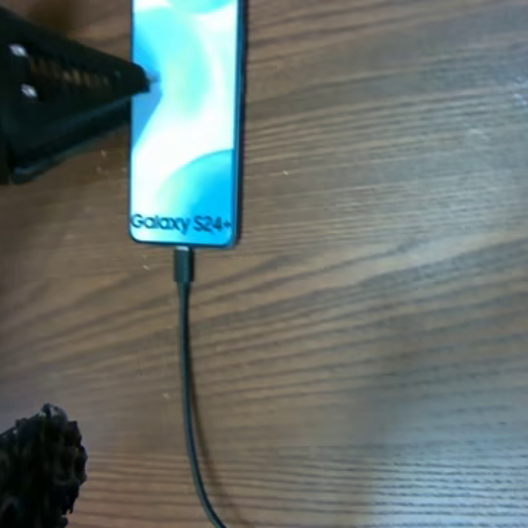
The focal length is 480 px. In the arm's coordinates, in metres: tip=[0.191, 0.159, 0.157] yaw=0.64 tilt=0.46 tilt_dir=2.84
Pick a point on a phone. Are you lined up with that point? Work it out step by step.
Phone: pixel (188, 31)
Where the gripper would land: (409, 308)
Offset right in the image ≈ -0.129 m
Offset up in the image ≈ 0.157 m
Image right, in the arm's axes = (cos(yaw), sin(yaw)) = (cos(0.64), sin(0.64)) = (0.802, 0.597)
Image up, in the arm's axes = (-sin(yaw), cos(yaw)) = (-0.597, 0.802)
Move = offset right * image right + offset up * image up = -0.129 * (0.802, 0.597) + 0.157 * (-0.597, 0.802) = (-0.197, 0.049) m
Goal = tip + move = (0.191, 0.159) + (-0.197, 0.049) = (-0.006, 0.208) m
Length of the move = sqrt((-0.197)^2 + 0.049^2) = 0.203 m
Lined up (within 0.02 m)? 0.203 >= 0.02, so no
